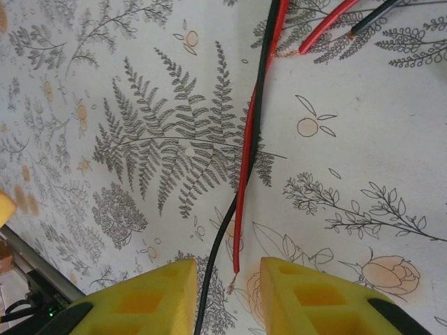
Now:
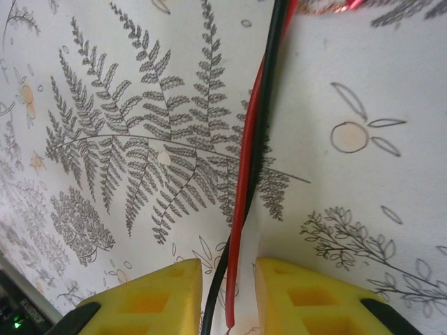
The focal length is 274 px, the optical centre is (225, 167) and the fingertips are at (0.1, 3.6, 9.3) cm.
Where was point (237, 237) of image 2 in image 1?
[240, 205]
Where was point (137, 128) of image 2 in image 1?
[171, 132]
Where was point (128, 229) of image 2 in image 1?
[159, 211]
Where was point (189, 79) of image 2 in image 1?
[209, 96]
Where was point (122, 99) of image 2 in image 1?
[160, 111]
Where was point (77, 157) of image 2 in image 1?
[120, 157]
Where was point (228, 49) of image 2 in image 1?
[233, 77]
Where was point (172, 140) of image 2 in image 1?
[196, 138]
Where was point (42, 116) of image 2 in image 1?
[92, 128]
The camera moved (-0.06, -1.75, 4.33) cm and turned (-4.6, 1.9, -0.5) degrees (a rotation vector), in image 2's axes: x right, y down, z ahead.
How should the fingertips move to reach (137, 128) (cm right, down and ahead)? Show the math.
Same point in image 1: (171, 132)
Lens distortion: small
Corrected for the turn = (171, 132) rotated by (4.6, -1.9, 0.5) degrees = (161, 109)
Shift in x = 161 - 137 = 24 px
Pixels from centre = 161 - 225 = -64 px
Depth = (focal length * move right - pixels from centre * move ahead) / shift = (274 * (-0.06) - (-64) * 4.33) / 24 = (-16.44 - (-277.12)) / 24 = 260.68 / 24 = 10.9 cm
Right of the camera = (x - centre x) * depth / focal length = (137 - 225) * 10.9 / 274 = -3.5 cm
Down from the camera = (y - centre y) * depth / focal length = (128 - 167) * 10.9 / 274 = -1.6 cm
Offset = (right, down, depth) - fingertips = (-3.5, -1.6, 10.9) - (0.1, 3.6, 9.3) = (-3.6, -5.2, 1.6) cm
Between the fingers? no
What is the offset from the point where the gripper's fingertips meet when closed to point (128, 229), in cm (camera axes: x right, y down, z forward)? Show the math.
Same point in image 1: (159, 211)
Lens distortion: small
Corrected for the turn = (159, 211) rotated by (4.6, -1.9, 0.5) degrees = (150, 188)
Shift in y = 188 - 229 = -41 px
Pixels from centre = 188 - 167 = 21 px
Depth = (focal length * move down - pixels from centre * move ahead) / shift = (274 * (-1.75) - 21 * 4.33) / (-41) = (-479.5 - 90.93) / (-41) = -570.43 / (-41) = 13.9 cm
Right of the camera = (x - centre x) * depth / focal length = (128 - 225) * 13.9 / 274 = -4.9 cm
Down from the camera = (y - centre y) * depth / focal length = (229 - 167) * 13.9 / 274 = 3.1 cm
Offset = (right, down, depth) - fingertips = (-4.9, 3.1, 13.9) - (0.1, 3.6, 9.3) = (-5.0, -0.5, 4.6) cm
Between the fingers? no
